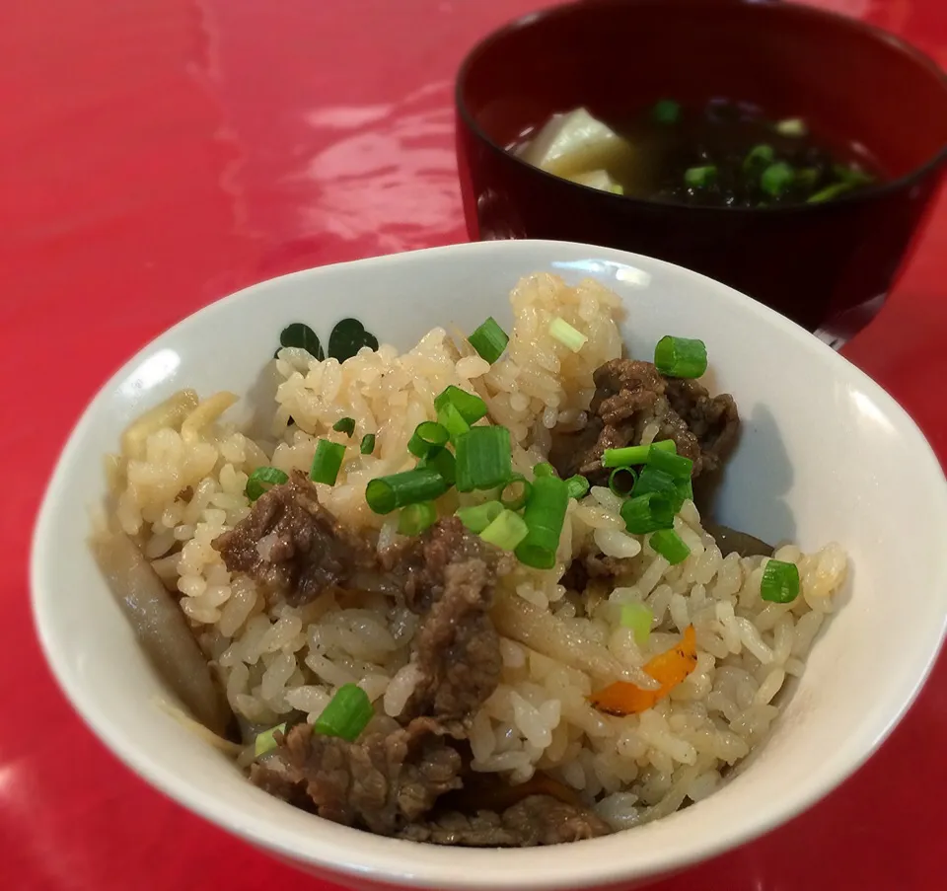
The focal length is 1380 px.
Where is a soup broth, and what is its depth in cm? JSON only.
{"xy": [700, 155], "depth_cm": 30.6}
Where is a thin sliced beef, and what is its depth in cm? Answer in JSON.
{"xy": [513, 825], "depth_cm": 18.3}
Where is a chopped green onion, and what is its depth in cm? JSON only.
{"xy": [544, 522], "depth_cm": 19.8}
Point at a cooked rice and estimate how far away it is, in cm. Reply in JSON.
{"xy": [534, 605], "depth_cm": 19.5}
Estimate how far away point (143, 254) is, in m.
0.344
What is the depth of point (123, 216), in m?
0.357
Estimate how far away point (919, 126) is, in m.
0.280
